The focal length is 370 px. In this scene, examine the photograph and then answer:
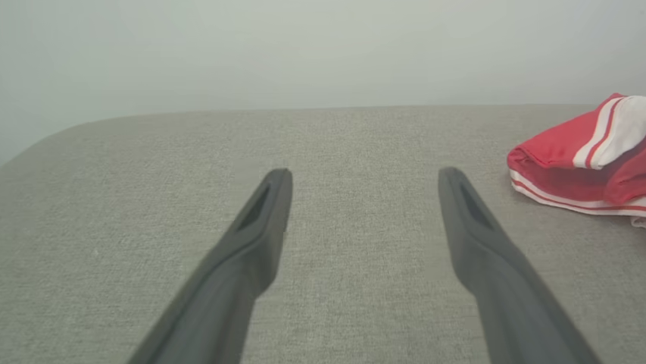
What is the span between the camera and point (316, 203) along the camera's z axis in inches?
11.86

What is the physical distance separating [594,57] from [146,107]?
0.77 metres

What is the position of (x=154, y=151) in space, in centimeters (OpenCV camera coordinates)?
(-16.8, -3.2, 40.0)

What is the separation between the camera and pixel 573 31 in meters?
0.54

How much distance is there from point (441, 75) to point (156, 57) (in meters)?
0.46

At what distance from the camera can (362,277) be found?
0.791 feet

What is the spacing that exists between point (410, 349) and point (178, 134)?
0.34m

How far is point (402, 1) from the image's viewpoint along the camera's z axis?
21.28 inches

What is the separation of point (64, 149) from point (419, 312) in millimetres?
413

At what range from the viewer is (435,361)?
0.20m

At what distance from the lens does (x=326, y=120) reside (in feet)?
1.44

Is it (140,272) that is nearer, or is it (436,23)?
(140,272)

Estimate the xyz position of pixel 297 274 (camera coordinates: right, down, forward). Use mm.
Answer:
(-16, 59, 249)

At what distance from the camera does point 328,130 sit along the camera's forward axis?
0.41 metres

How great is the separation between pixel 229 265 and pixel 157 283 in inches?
7.95

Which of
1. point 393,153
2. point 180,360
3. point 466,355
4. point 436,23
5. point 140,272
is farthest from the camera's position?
point 436,23

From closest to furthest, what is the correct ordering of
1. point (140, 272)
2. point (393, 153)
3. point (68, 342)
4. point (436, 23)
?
point (68, 342) → point (140, 272) → point (393, 153) → point (436, 23)

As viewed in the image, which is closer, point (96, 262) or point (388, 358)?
point (388, 358)

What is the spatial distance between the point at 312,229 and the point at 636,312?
215 mm

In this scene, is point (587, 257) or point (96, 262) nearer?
point (587, 257)

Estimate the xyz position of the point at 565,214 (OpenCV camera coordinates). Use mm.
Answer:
(187, 26, 266)

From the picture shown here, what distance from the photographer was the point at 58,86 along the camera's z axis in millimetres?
657

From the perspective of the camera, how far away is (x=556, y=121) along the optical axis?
1.294ft
